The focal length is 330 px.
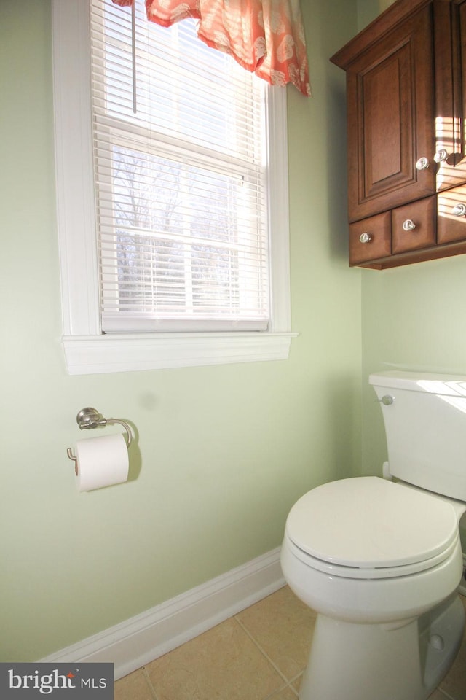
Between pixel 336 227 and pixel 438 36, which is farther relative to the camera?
pixel 336 227

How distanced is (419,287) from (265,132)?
34.5 inches

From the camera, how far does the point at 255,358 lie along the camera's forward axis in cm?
127

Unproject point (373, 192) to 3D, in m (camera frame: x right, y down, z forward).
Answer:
(0.52, -0.59, 1.23)

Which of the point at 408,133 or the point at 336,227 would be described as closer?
the point at 408,133

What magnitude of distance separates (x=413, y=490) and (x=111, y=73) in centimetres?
160

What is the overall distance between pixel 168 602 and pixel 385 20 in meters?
2.10

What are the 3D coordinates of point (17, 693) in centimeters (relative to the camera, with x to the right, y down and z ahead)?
(-55, 87, 84)

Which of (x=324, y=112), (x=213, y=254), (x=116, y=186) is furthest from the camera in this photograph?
(x=324, y=112)

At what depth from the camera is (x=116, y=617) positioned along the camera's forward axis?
1.01 m

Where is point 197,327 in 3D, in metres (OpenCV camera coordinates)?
(-0.12, -0.08, 1.14)

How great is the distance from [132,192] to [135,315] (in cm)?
38

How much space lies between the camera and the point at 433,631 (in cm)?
105

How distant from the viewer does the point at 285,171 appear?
4.29 ft

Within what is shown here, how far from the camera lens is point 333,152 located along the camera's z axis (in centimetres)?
149

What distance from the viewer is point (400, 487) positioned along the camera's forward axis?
42.1 inches

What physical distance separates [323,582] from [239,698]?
0.53 metres

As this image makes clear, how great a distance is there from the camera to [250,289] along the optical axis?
1.28 meters

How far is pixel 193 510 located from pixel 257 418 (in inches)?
15.7

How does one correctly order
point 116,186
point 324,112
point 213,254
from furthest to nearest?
point 324,112 → point 213,254 → point 116,186

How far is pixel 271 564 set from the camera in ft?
4.34

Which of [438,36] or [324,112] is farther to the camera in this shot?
[324,112]

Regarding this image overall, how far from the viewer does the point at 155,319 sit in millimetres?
1056
